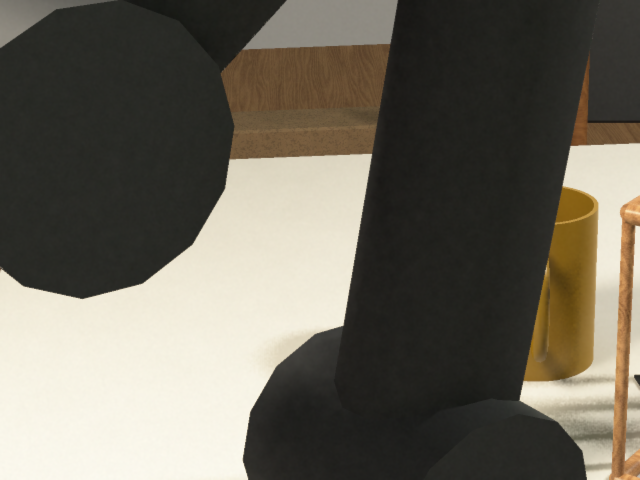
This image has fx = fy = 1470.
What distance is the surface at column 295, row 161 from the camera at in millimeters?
1459
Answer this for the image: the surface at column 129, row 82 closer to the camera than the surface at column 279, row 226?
Yes
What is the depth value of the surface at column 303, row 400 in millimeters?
522
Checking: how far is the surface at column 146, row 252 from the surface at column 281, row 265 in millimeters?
774
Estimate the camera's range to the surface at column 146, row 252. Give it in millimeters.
430
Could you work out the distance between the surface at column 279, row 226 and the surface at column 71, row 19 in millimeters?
894
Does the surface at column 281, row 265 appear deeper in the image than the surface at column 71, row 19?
Yes
